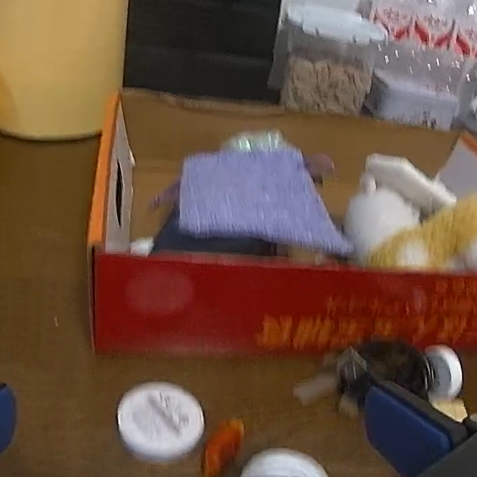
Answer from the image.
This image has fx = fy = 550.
Prompt: how far away is the white round puck near [160, 419] from the camera in this shot
Response: 9.9 inches

Prompt: What would you say the width of the white round puck near [160, 419] is?
Response: 1.6 inches

